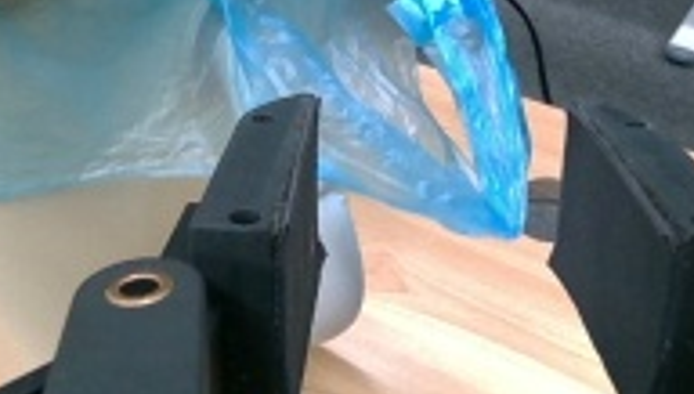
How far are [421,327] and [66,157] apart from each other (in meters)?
0.262

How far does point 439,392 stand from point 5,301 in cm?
22.1

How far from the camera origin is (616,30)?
63.27 inches

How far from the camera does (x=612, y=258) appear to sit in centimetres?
8.7

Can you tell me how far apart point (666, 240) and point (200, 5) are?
13.9 centimetres

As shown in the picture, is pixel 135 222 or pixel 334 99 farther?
pixel 135 222

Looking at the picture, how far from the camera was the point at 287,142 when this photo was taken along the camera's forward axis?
0.091 meters

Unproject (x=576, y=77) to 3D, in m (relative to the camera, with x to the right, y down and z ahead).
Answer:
(0.448, -0.234, 1.503)

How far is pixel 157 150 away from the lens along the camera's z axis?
0.186 metres

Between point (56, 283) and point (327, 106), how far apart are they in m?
0.091

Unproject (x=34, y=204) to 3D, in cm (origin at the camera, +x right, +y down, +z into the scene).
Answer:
(-7.3, 0.1, 18.6)

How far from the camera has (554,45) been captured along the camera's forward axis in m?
1.581

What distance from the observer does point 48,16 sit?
15.5 centimetres

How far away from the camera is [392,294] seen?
422mm

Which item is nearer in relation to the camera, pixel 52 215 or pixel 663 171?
pixel 663 171

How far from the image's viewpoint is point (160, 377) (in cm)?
6.1

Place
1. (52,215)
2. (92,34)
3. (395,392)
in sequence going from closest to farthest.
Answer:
(92,34) → (52,215) → (395,392)

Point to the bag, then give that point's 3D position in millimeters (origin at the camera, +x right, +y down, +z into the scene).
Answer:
[424, 37], at (22, -46, 223)
